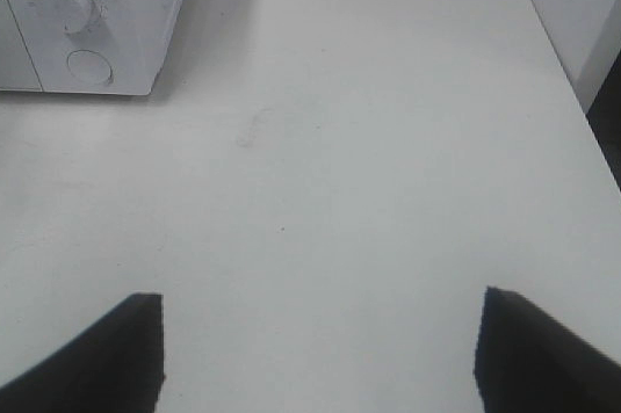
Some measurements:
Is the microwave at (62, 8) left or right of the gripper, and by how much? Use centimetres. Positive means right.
-18.4
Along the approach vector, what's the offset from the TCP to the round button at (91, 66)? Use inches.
15.5
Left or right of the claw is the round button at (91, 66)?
left
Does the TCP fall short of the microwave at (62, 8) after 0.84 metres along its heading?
Nope
